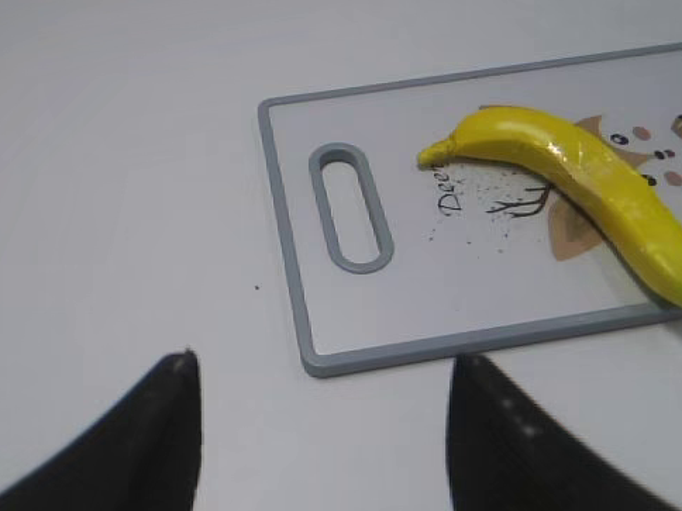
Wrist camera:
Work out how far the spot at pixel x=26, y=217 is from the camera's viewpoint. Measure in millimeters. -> 452mm.
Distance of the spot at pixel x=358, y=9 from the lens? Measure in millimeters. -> 590mm.
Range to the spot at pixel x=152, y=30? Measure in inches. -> 22.8in.
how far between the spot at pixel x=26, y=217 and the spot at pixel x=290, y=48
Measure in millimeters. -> 245mm.
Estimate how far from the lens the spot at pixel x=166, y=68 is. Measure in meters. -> 0.546m.
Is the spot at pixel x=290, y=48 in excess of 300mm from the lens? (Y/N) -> Y.
